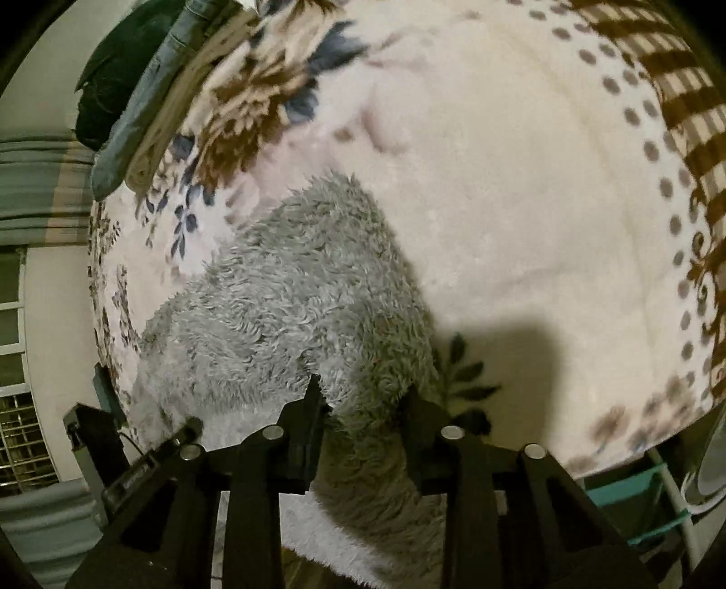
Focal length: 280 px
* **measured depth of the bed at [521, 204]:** 11 cm.
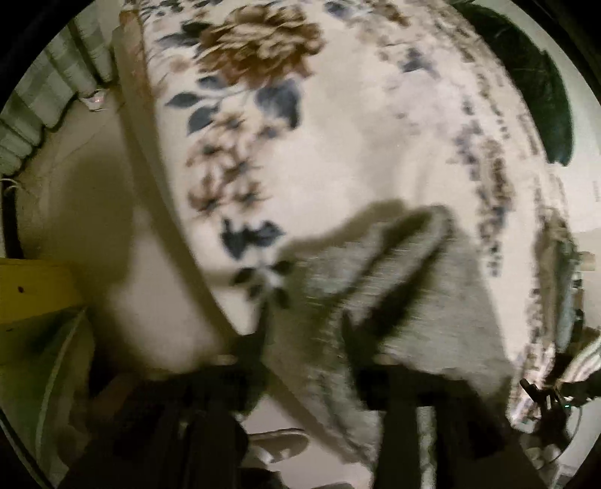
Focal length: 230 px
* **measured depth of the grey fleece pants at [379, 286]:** 17 cm.
